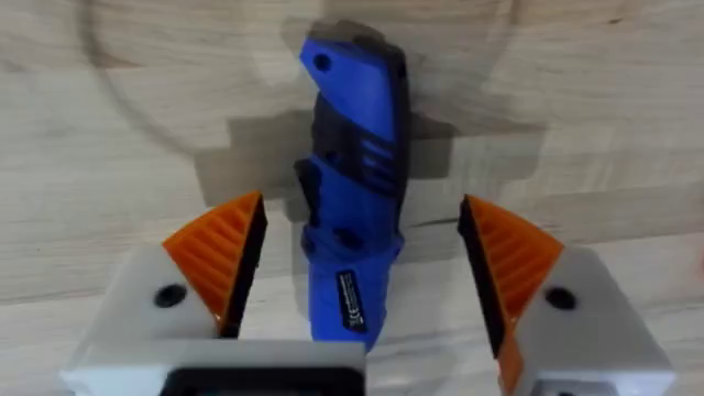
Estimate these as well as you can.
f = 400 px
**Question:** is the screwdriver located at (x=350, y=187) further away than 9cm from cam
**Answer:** yes

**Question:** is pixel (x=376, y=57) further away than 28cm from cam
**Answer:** no

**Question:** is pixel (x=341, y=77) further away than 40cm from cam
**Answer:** no

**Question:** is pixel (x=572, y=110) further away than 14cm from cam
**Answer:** yes

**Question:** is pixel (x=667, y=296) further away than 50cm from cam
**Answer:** no

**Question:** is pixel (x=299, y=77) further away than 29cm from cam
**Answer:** no

